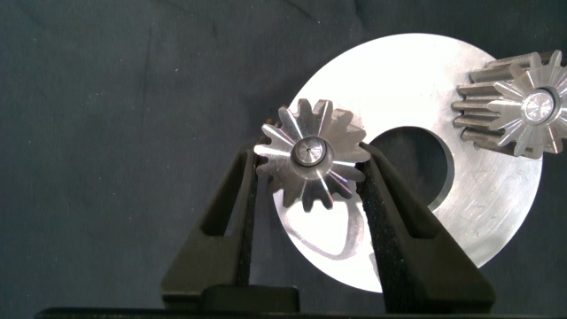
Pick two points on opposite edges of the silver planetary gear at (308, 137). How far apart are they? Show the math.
Physical size ≈ 3.8 cm
Opposite edges: (304, 100), (317, 198)
Apparent size = √((317 - 304)² + (198 - 100)²) = 99 px
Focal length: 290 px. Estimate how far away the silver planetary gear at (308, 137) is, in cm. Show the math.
Depth = focal length · physical size / apparent size = 290 · 3.8 / 99 = 11.1 cm
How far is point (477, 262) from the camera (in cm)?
15.3
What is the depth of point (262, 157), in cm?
11.5
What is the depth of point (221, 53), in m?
0.145
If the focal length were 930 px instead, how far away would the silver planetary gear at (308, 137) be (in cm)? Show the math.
Depth = focal length · physical size / apparent size = 930 · 3.8 / 99 = 35.7 cm
